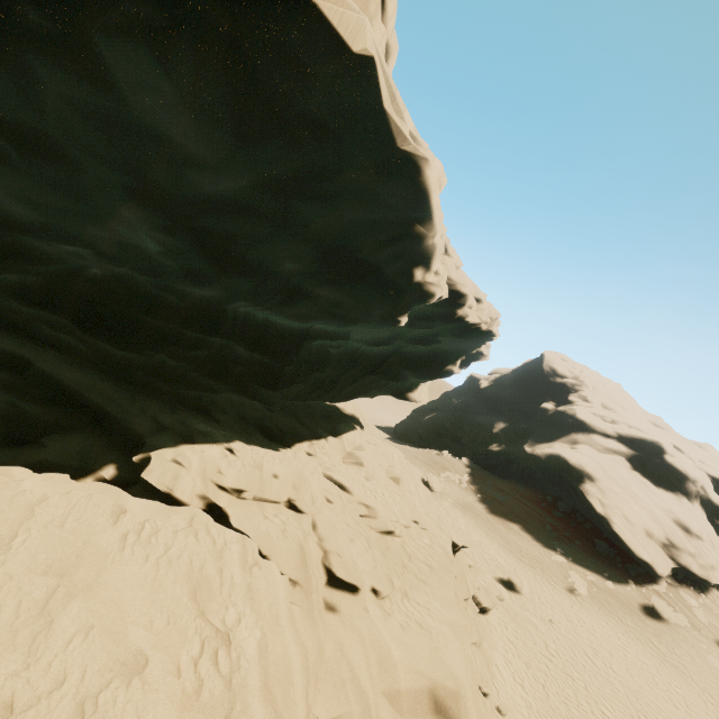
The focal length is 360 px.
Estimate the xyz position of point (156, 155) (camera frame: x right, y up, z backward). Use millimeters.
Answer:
(-2673, 2687, -4738)

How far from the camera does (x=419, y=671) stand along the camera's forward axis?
22.5 ft

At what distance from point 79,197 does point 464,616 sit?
13315 mm

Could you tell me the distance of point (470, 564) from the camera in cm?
1541

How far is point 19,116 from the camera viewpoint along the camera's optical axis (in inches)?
168

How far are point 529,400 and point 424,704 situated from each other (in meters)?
51.1

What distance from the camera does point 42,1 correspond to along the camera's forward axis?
312 centimetres

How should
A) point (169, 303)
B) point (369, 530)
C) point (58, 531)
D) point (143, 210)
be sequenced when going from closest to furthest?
point (58, 531)
point (143, 210)
point (169, 303)
point (369, 530)

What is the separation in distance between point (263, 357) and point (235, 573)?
304 inches

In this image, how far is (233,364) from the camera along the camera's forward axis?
40.1ft

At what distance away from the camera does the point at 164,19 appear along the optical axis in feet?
10.4

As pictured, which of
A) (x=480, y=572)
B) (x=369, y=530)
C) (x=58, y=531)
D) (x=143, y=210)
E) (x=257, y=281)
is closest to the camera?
(x=58, y=531)

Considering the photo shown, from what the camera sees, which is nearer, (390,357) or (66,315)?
(66,315)

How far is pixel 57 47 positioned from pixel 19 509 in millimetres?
5036

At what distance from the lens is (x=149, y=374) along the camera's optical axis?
12.6m

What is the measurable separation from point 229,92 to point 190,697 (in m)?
5.88

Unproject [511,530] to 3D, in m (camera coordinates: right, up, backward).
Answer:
(13.40, -15.09, -31.66)

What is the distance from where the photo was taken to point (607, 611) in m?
24.3

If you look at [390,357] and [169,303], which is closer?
[169,303]

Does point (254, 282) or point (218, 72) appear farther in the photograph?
point (254, 282)

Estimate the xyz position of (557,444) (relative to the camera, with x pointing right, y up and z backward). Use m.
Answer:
(22.61, -9.67, -41.00)

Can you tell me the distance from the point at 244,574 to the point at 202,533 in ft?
2.83

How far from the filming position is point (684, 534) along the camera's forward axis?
30672 mm
